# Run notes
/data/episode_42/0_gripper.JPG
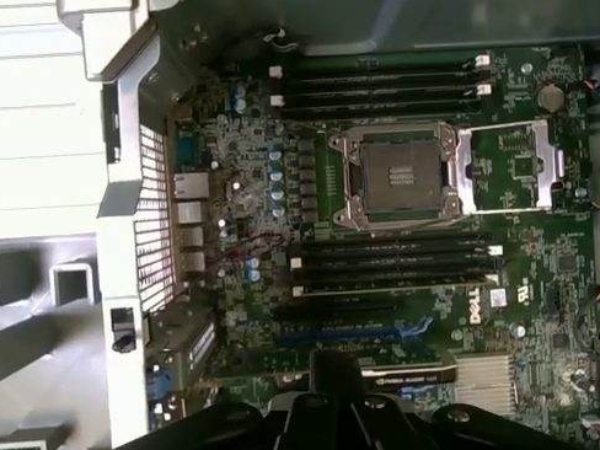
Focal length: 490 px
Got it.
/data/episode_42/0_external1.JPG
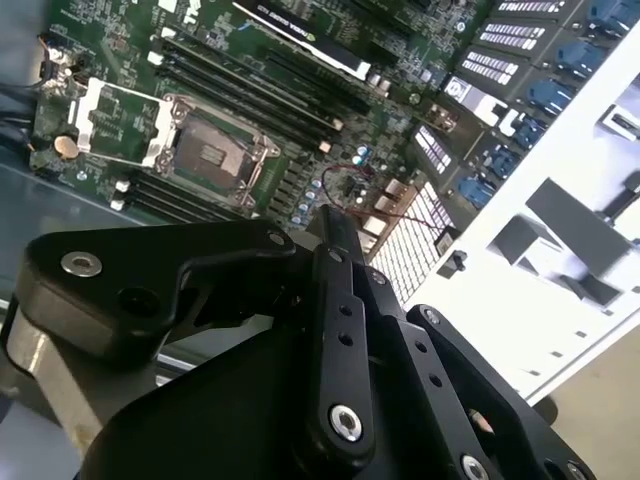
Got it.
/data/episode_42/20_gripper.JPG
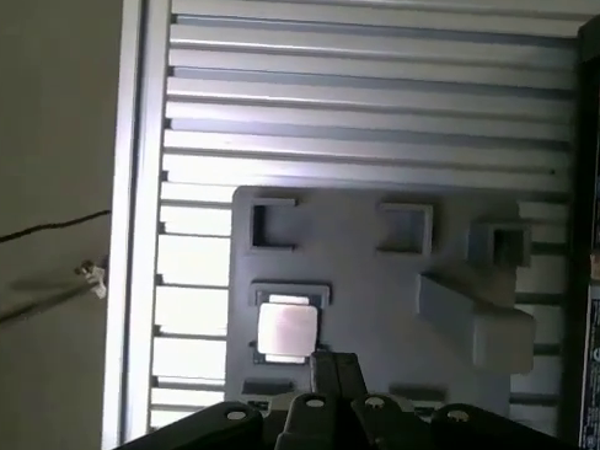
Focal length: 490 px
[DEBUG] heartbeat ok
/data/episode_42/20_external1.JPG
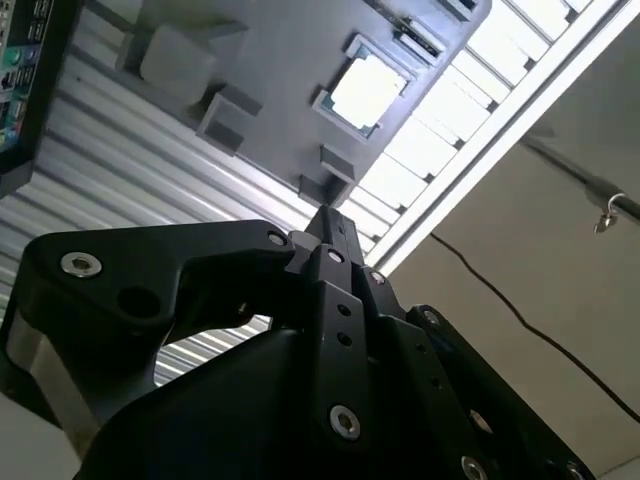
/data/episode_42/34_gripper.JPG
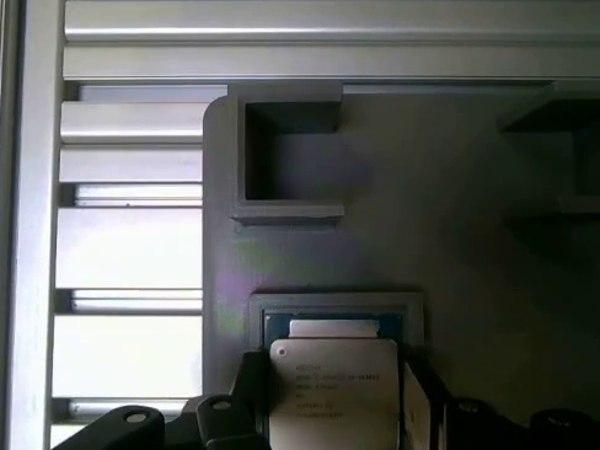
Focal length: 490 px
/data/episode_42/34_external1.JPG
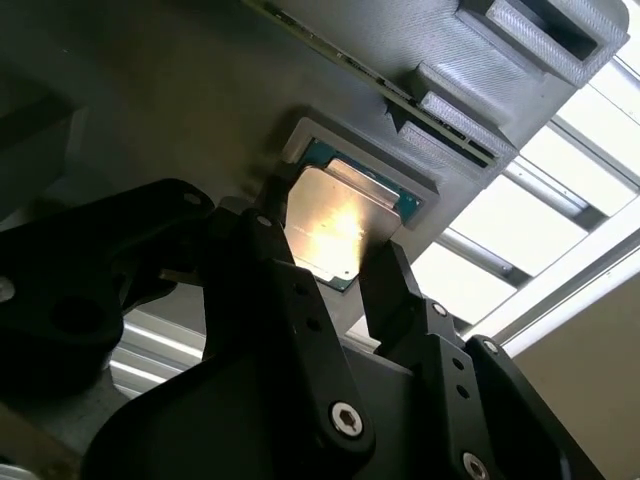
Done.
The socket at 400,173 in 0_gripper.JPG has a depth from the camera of 35.5 centimetres.
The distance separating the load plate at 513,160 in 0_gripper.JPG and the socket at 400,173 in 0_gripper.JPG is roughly 8.6 centimetres.
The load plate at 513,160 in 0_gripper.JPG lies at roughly 35.9 centimetres from the camera.
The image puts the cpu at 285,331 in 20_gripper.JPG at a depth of 35.3 centimetres.
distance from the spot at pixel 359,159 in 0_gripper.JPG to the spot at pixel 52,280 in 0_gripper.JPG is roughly 23.4 centimetres
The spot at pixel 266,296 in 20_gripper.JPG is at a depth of 35.6 centimetres.
